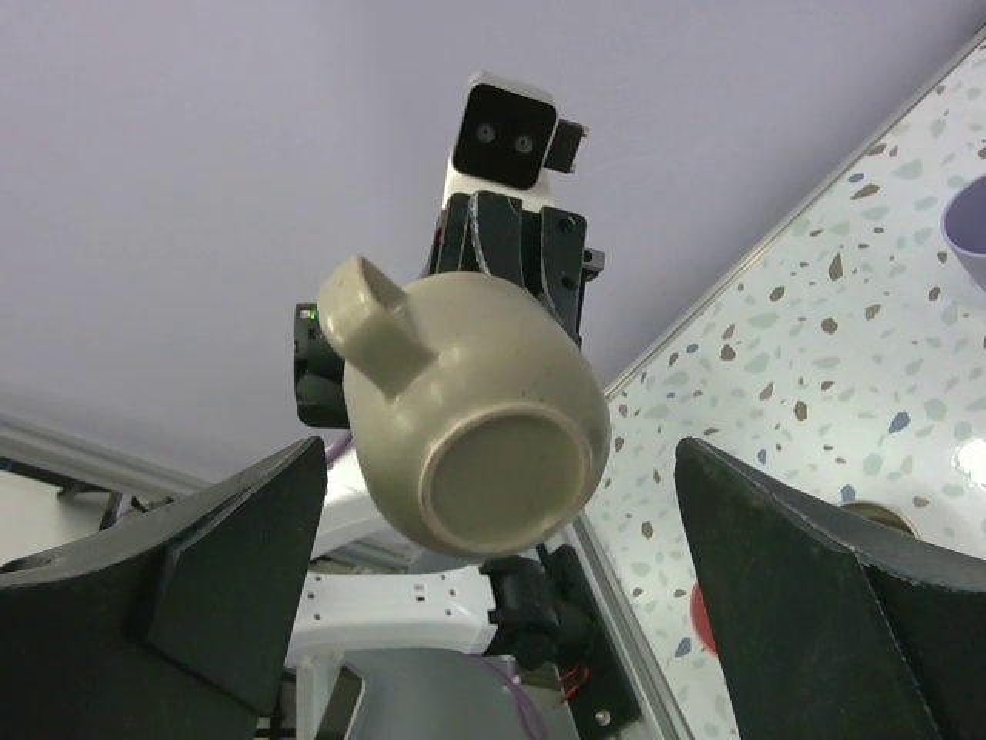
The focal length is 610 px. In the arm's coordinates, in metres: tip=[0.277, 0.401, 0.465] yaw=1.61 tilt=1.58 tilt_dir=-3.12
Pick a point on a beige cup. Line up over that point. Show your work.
Beige cup: pixel (478, 404)
Where the gripper would land: (499, 452)
Gap right in the picture: about 0.020 m (measured in the arm's xy plane; from this camera angle, the point appears left of the landing spot)
Gap up in the picture: about -0.011 m (measured in the arm's xy plane; from this camera angle, the point appears above the landing spot)
Picture right, in the arm's axes = (cos(yaw), sin(yaw)) = (cos(1.61), sin(1.61)) = (-0.039, 0.999)
Picture up, in the arm's axes = (-sin(yaw), cos(yaw)) = (-0.999, -0.039)
Move = gap right * picture right + gap up * picture up = 0.020 * (-0.039, 0.999) + (-0.011) * (-0.999, -0.039) = (0.010, 0.020) m
Target = tip + move = (0.277, 0.401) + (0.010, 0.020) = (0.287, 0.421) m
Distance to move = sqrt(0.010^2 + 0.020^2) = 0.022 m
Lined up already (within 0.02 m)? 0.022 >= 0.02, so no
